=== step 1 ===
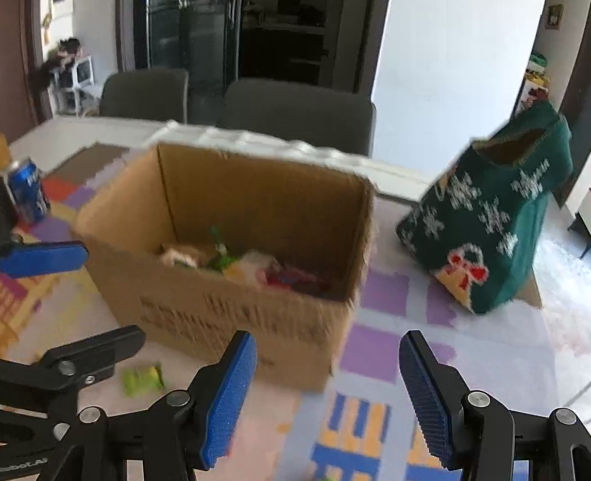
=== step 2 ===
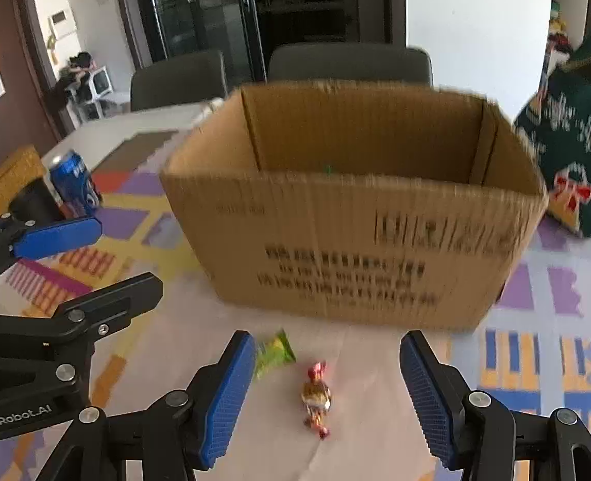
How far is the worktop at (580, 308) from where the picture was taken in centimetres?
21.5
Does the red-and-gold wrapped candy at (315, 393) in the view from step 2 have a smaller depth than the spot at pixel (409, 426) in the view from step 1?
Yes
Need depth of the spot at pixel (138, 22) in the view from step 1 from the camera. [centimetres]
140.9
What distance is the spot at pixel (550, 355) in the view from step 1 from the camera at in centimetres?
28.9
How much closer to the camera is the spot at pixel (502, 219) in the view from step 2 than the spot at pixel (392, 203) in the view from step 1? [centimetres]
37.9
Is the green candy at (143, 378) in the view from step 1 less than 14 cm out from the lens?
No
